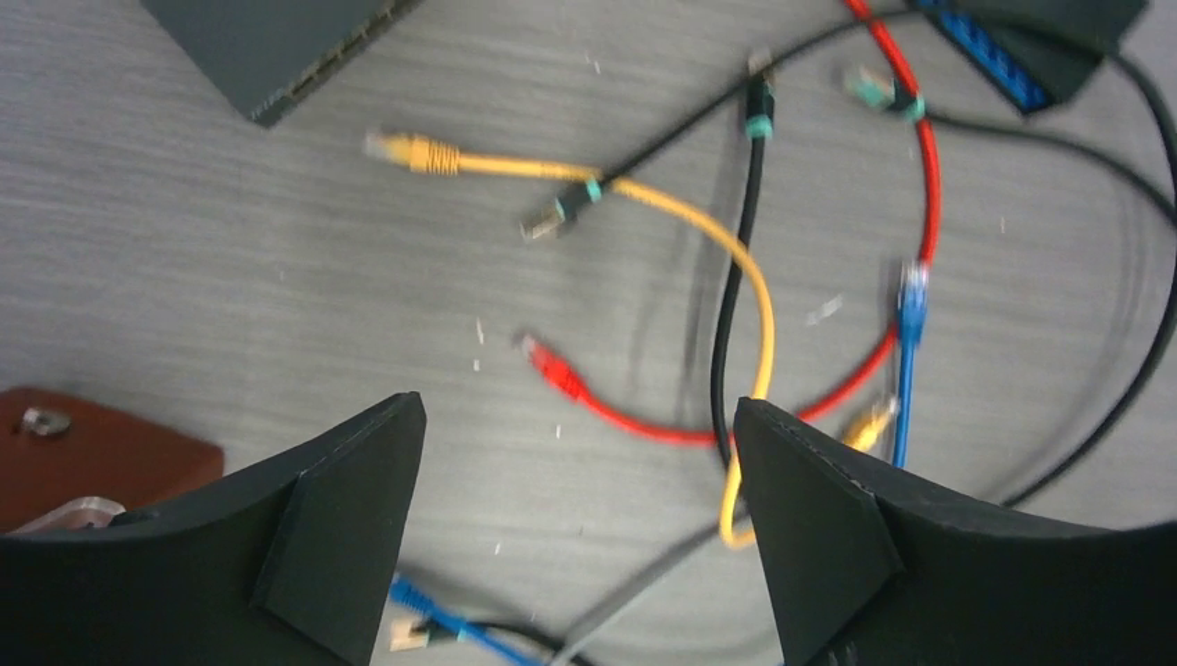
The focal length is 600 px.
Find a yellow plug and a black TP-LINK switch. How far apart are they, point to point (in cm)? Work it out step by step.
Yellow plug: at (410, 151), depth ≈ 28.1 cm
Black TP-LINK switch: at (267, 47), depth ≈ 25.7 cm
Gap in the image plane ≈ 6.7 cm
Depth gap = 28.1 - 25.7 = 2.4 cm
Distance = √(gap in the image plane² + depth gap²) = √(6.7² + 2.4²) = 7.1 cm
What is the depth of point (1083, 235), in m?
0.340
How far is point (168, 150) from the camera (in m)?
0.281
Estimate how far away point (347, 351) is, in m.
0.303
